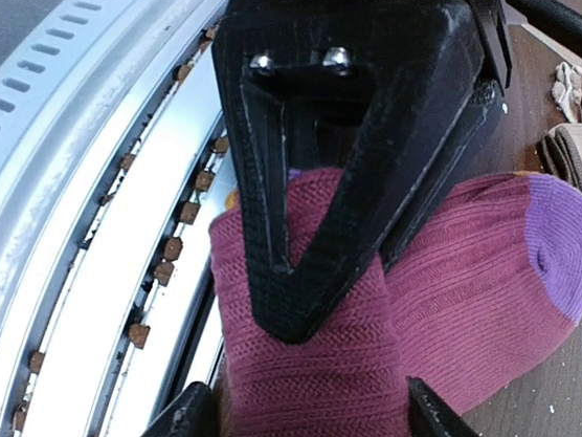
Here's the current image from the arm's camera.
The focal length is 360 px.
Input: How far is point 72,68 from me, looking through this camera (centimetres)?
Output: Point 72,68 has a depth from the camera of 12 cm.
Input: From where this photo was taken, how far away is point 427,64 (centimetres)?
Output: From where the picture was taken, point 427,64 is about 5 cm away.
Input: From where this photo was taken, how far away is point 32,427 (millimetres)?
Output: Looking through the camera, point 32,427 is about 79 mm away.
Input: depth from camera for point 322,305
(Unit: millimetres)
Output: From the lens, point 322,305 is about 75 mm away.
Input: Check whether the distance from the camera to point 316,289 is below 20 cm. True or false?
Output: True
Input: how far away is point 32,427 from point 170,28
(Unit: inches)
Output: The estimated distance from point 32,427 to point 170,28 is 7 in.
